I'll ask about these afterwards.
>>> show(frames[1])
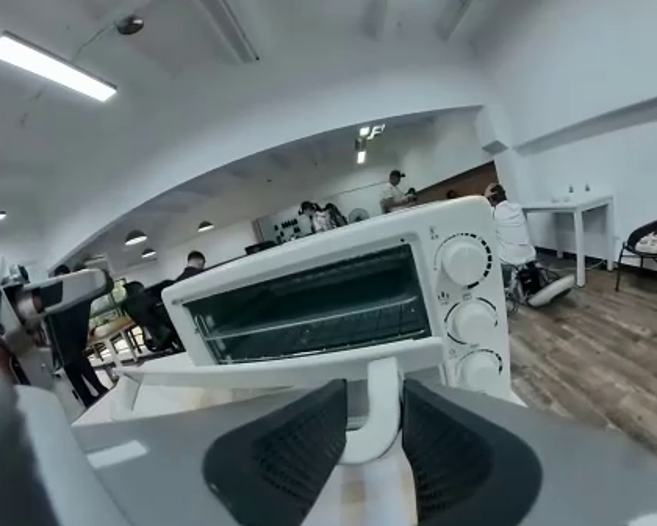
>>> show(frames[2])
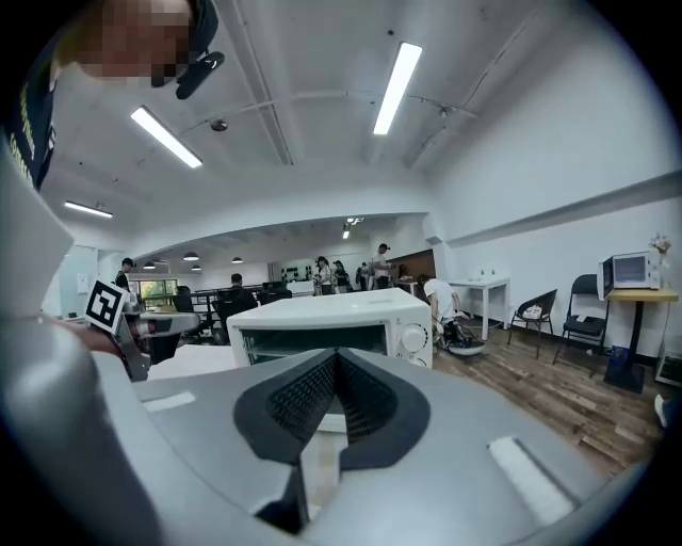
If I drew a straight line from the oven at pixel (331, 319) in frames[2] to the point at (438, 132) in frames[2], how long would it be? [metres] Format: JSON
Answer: {"value_m": 3.110}
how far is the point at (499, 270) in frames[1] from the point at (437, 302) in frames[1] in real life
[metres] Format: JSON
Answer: {"value_m": 0.070}
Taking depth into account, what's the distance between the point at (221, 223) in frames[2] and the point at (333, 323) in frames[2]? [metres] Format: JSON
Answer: {"value_m": 3.568}
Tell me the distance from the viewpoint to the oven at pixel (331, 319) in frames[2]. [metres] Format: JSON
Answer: {"value_m": 0.272}
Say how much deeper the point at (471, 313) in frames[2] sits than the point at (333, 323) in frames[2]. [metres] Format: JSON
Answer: {"value_m": 2.185}
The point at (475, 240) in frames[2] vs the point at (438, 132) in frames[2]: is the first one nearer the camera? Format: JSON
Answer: {"value": false}
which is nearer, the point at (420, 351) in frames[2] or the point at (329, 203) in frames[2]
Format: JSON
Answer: {"value": "point at (420, 351) in frames[2]"}
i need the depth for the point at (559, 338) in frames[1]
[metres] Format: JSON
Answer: {"value_m": 1.032}
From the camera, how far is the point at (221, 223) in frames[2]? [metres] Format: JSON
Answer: {"value_m": 2.719}
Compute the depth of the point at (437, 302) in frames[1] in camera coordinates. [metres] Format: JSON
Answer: {"value_m": 0.206}
